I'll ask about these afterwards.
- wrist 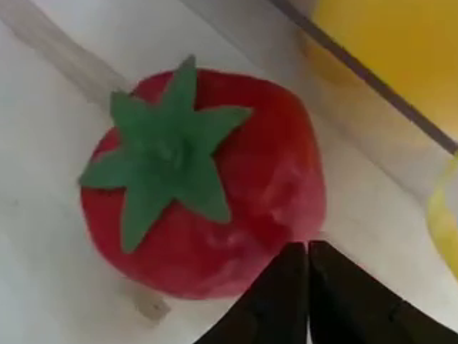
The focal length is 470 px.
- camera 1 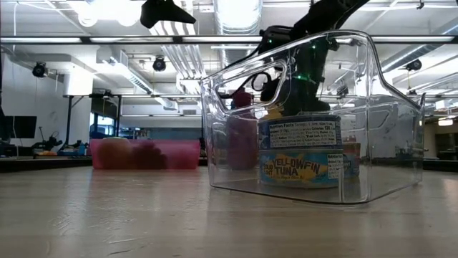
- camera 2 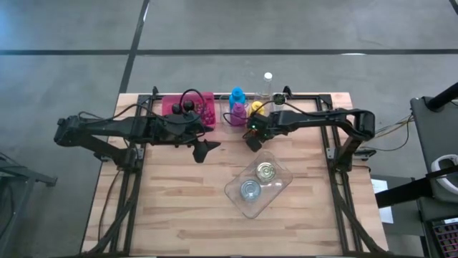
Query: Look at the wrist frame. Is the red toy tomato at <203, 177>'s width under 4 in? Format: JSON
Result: {"value": true}
